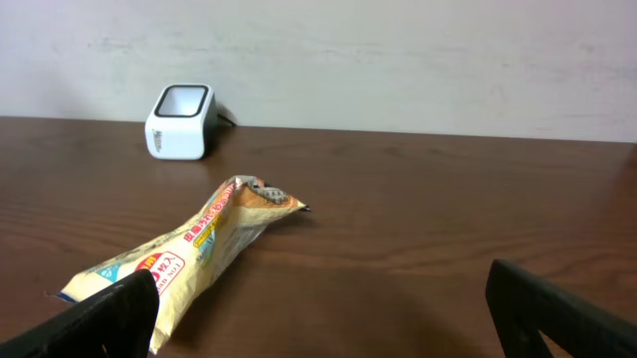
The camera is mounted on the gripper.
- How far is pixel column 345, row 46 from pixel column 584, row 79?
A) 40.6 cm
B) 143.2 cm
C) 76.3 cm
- A
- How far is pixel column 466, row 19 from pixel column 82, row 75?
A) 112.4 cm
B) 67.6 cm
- B
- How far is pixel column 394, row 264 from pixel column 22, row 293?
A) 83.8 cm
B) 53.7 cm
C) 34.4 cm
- C
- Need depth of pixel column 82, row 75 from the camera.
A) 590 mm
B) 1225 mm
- A
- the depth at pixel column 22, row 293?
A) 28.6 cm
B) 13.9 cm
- A
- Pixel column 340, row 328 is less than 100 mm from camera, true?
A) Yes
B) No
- B
